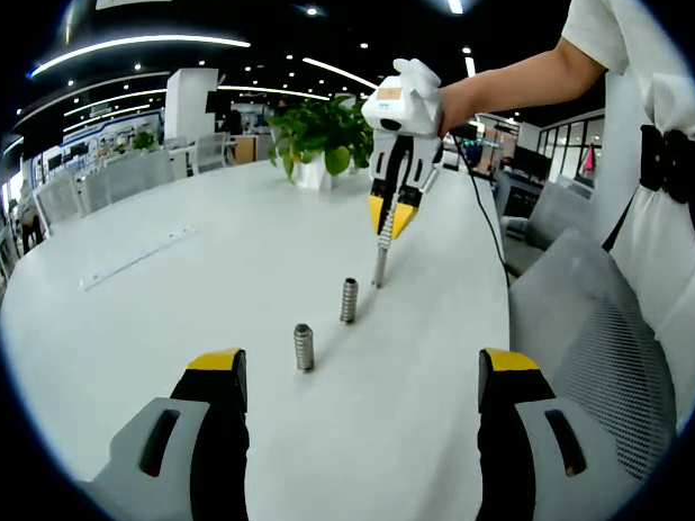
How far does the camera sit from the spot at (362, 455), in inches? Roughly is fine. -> Close to 6 in.
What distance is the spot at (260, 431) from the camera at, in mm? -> Maybe 148 mm.
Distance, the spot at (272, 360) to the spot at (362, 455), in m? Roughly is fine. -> I get 0.12 m.
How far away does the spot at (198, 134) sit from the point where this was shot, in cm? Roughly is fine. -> I'd estimate 416 cm.
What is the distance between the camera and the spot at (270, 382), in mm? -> It's about 192 mm away.
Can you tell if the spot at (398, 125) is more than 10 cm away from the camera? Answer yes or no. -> Yes
